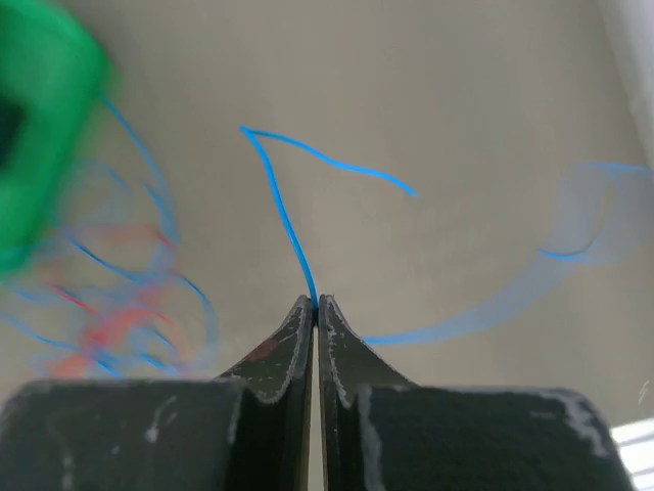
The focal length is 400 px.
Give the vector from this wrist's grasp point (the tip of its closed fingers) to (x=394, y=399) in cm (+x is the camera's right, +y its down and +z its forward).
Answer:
(0.9, -0.8, -11.6)

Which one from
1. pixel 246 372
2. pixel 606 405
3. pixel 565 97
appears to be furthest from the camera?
pixel 606 405

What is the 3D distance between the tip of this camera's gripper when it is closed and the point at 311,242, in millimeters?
206

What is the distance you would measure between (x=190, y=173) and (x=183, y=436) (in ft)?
1.153

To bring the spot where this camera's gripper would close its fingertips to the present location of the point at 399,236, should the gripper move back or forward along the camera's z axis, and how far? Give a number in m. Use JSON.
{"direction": "forward", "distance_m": 0.196}

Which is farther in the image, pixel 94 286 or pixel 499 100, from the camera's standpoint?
pixel 94 286

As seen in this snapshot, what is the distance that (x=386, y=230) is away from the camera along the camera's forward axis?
0.346 meters

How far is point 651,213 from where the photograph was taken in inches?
12.80

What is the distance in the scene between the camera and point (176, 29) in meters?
0.340

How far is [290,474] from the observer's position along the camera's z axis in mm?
62

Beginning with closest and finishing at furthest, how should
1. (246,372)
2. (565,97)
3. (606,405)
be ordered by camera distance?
(246,372), (565,97), (606,405)

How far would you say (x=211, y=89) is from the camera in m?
0.344

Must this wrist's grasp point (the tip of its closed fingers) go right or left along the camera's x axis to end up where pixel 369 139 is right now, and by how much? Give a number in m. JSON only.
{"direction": "right", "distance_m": 0.040}

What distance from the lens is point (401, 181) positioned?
340 millimetres

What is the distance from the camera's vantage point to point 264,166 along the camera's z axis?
0.348 metres

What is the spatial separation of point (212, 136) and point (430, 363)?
0.278 meters

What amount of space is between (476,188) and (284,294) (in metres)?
0.189

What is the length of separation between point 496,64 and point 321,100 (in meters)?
0.145

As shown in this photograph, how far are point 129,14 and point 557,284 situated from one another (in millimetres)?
435

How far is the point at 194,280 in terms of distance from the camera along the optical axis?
36.7cm

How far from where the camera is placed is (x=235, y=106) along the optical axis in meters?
0.344

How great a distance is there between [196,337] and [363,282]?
16.4cm

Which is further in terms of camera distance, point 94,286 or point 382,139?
point 94,286

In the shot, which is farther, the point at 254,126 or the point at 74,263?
the point at 74,263

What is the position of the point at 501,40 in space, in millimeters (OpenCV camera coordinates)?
(141, -168, 320)

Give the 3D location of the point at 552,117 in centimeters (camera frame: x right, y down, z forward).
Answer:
(18.4, -10.7, 32.3)

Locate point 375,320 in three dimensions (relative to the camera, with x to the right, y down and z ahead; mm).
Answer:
(43, 64, 356)
